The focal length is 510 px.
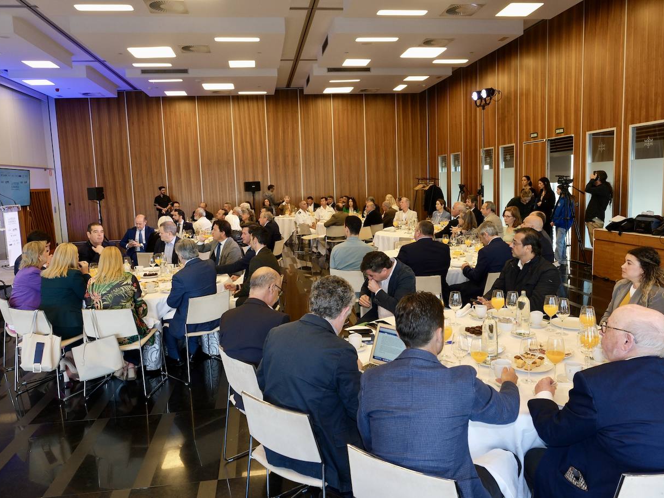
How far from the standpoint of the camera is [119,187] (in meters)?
16.7

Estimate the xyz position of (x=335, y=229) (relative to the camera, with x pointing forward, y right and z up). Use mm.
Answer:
(11164, 83, 438)

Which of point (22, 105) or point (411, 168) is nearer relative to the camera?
point (22, 105)

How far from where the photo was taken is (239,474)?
132 inches

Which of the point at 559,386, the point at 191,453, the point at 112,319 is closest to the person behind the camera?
the point at 559,386

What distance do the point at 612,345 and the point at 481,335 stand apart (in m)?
1.23

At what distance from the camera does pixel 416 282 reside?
4.97 meters

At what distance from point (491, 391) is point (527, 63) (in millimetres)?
10866

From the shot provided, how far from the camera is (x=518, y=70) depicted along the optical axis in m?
11.5

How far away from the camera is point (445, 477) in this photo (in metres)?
1.87

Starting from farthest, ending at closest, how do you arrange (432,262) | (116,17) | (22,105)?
(22,105) > (116,17) > (432,262)

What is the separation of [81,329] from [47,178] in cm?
1315

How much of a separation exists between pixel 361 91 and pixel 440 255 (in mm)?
11890

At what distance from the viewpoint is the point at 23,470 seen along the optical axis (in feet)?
11.5

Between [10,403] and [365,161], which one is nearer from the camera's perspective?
[10,403]

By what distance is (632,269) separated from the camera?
343cm

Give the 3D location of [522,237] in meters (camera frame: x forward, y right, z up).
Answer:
(4.28, 1.61, 0.09)

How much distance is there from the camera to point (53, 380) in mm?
5120

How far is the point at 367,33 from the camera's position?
30.4ft

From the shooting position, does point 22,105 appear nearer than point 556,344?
No

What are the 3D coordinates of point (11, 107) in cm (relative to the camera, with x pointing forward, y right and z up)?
(1332, -843, 373)

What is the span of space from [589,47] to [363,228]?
5476mm

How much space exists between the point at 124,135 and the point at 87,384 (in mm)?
13424
